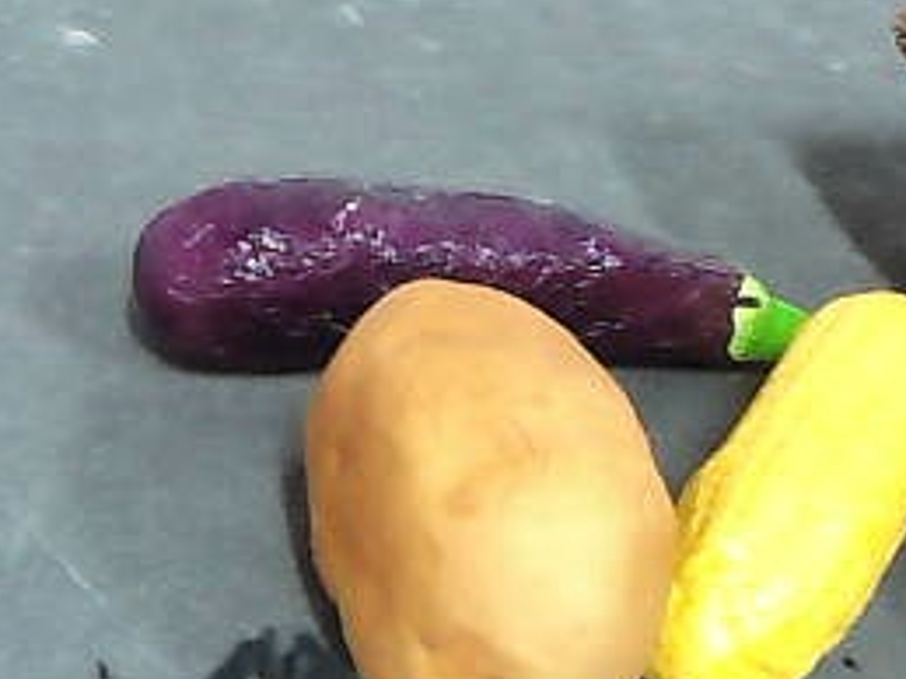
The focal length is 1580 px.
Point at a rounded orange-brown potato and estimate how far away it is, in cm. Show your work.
Pixel: (487, 505)
Edge pixels: (322, 583), (648, 445)
Size in pixels = sqrt((648 - 322)^2 + (583 - 445)^2) = 354 px
True size ≈ 6.0 cm
Depth = focal length * true size / size in pixels = 1580 * 6.0 / 354 = 26.8 cm
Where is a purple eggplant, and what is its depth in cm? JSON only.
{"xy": [257, 274], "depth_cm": 33.3}
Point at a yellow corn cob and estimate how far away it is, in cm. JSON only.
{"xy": [855, 432], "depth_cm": 30.6}
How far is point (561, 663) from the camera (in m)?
0.244
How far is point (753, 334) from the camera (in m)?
0.380
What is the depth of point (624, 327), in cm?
36.9
